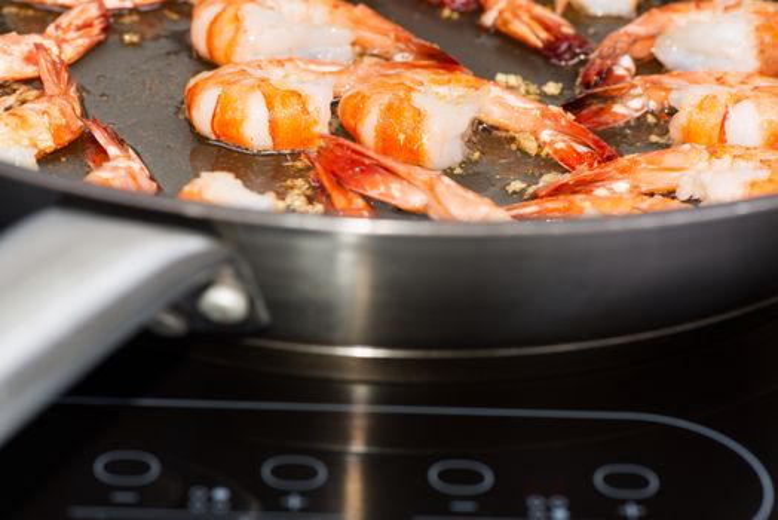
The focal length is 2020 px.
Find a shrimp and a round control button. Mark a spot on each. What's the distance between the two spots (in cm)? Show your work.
Shrimp: at (452, 115), depth ≈ 57.4 cm
Round control button: at (461, 467), depth ≈ 45.7 cm
Gap across the image ≈ 8.8 cm
Depth gap = 57.4 − 45.7 = 11.7 cm
Total distance = √(gap across the image² + depth gap²) = √(8.8² + 11.7²) = 14.6 cm
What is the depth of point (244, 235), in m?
0.436
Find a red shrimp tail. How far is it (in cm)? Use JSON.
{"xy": [407, 184], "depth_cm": 53.9}
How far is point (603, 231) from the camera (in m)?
0.437
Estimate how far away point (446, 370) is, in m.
0.478
